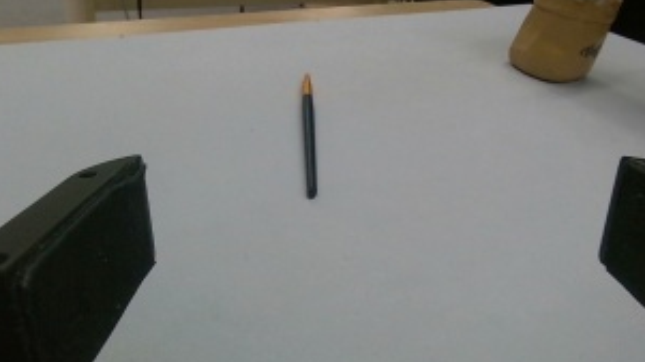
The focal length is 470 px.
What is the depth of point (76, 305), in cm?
6.8
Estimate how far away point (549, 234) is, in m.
0.246
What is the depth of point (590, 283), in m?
0.218
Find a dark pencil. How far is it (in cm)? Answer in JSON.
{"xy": [307, 80], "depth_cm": 35.0}
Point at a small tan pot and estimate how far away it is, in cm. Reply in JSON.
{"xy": [560, 39], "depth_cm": 41.5}
